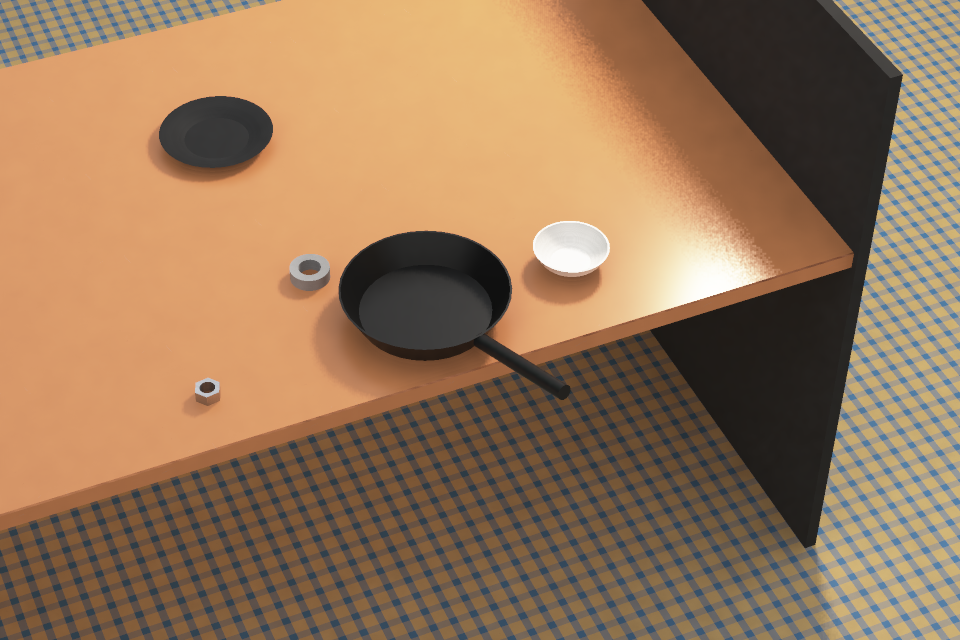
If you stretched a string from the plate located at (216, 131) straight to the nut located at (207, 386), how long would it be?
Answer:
1.8 ft
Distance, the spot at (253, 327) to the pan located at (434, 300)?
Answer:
0.8 ft
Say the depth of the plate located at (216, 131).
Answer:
10.5 ft
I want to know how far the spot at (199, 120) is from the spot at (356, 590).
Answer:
2.6 ft
